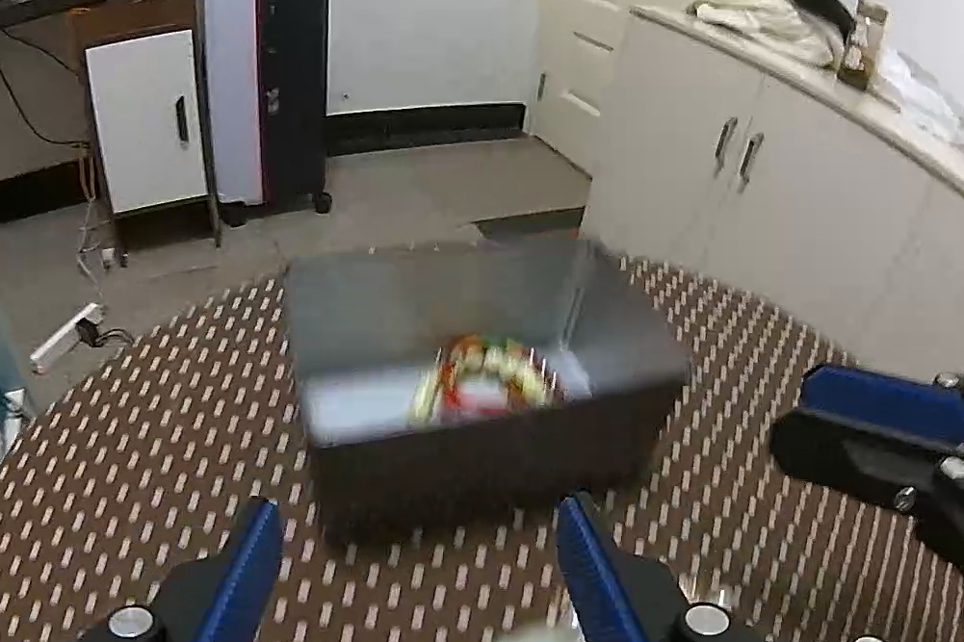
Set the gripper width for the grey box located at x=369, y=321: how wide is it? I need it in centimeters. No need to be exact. Approx. 11 cm.
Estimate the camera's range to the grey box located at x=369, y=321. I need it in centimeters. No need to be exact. Approx. 26 cm.
